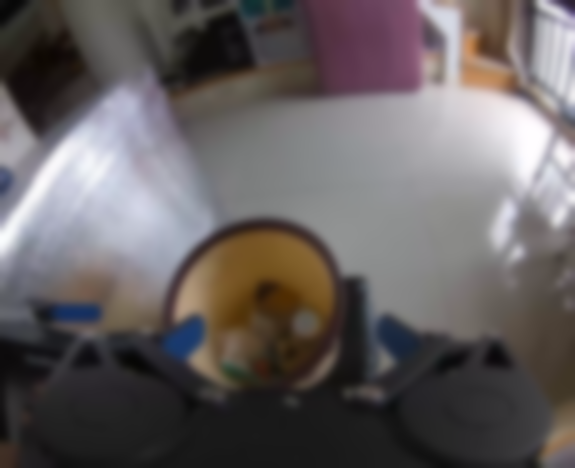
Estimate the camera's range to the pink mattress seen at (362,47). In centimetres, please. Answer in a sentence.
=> The depth is 128.5 cm.
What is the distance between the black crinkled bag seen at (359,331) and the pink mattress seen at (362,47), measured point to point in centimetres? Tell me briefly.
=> Best guess: 165.1 cm.
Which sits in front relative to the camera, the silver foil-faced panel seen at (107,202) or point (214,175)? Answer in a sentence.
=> That's the silver foil-faced panel seen at (107,202).
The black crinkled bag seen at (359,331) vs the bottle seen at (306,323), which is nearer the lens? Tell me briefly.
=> the bottle
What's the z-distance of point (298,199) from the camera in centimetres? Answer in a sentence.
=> Its depth is about 113.2 cm.
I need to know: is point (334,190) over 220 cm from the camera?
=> No
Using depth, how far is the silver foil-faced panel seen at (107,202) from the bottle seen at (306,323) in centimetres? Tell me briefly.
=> Approximately 35.1 cm.
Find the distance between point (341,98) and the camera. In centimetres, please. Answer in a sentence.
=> The camera is 157.8 cm from point (341,98).
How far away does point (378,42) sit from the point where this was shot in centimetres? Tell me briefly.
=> 124.3 cm or so.
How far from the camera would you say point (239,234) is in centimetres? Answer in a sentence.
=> That's 40.6 cm.
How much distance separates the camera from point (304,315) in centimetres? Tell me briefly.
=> 34.0 cm.
